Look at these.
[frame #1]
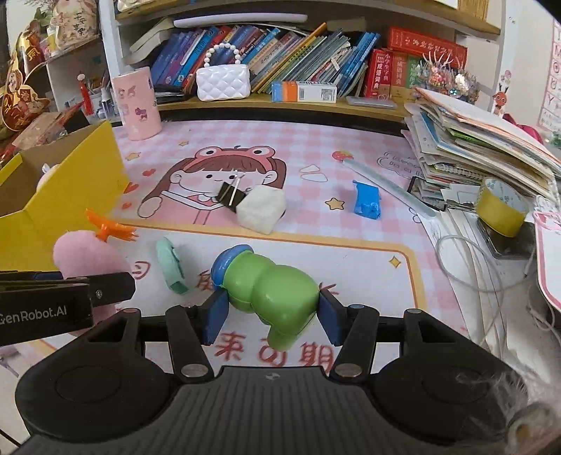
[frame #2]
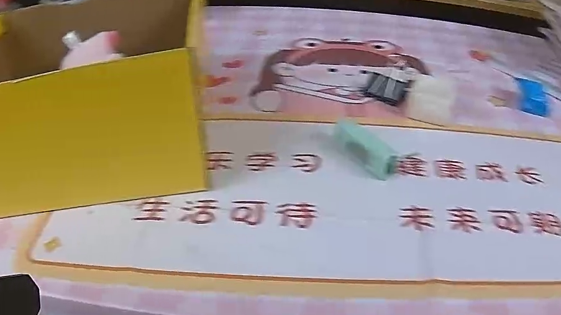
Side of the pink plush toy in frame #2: left.
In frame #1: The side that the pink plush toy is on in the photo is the left.
